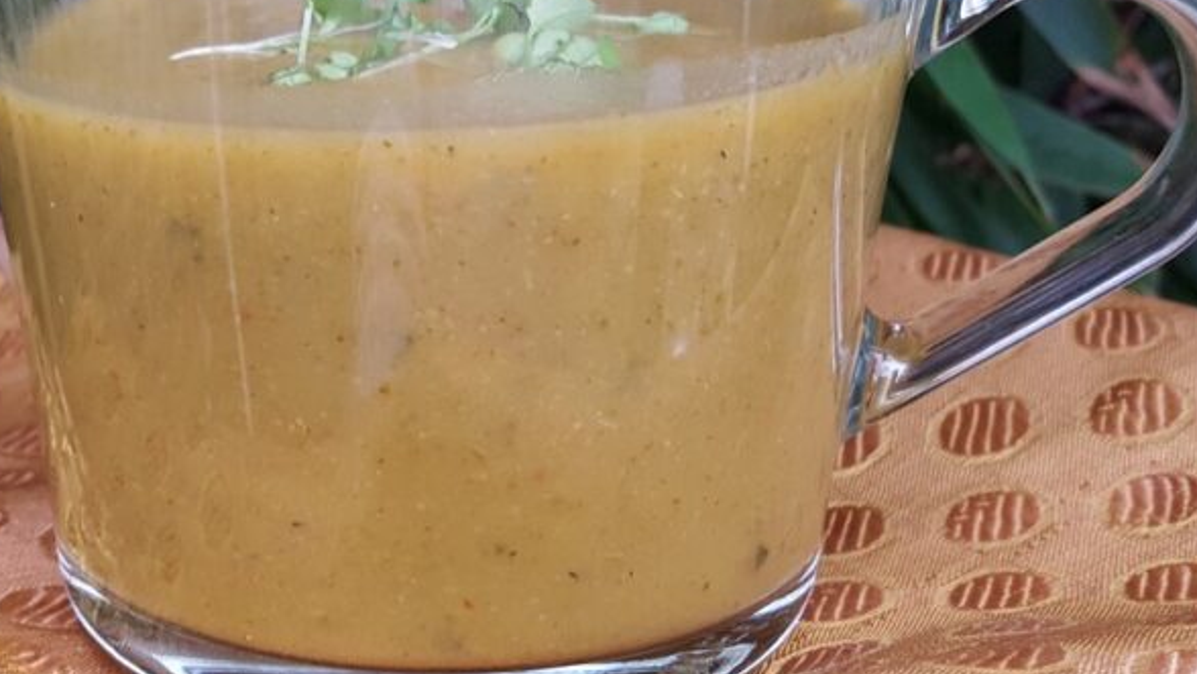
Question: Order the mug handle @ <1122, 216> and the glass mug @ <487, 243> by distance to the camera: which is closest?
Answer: The glass mug

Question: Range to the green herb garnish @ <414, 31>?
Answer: 25.2 centimeters

